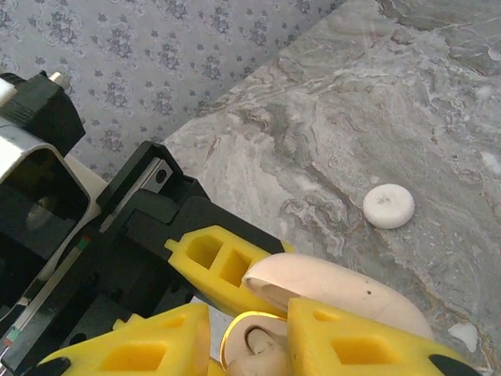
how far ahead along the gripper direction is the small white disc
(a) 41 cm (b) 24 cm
(b) 24 cm
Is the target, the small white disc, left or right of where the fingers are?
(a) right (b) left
(a) right
